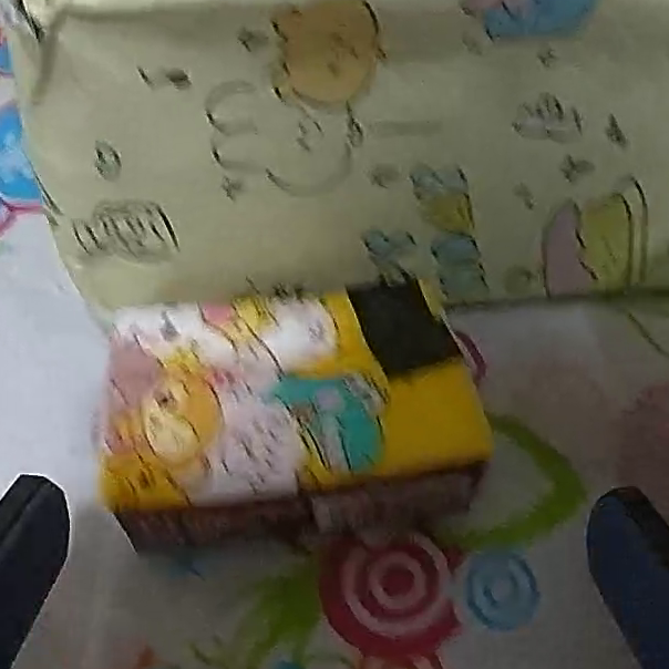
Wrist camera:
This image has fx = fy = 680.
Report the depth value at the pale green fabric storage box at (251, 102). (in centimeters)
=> Approx. 12.1cm
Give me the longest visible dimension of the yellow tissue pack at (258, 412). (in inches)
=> Approx. 2.9in
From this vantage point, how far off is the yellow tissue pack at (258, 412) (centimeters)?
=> Approx. 12.7cm
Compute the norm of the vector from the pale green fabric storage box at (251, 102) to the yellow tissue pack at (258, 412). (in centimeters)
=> Approx. 5.8cm
